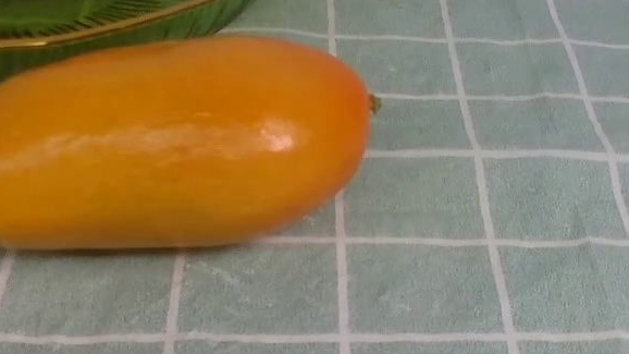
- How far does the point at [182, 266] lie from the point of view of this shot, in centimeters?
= 29.5
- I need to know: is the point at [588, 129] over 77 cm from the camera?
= no
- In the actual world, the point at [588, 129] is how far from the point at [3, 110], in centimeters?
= 19.6
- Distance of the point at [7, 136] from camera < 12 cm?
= no
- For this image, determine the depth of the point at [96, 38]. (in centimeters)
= 32.3
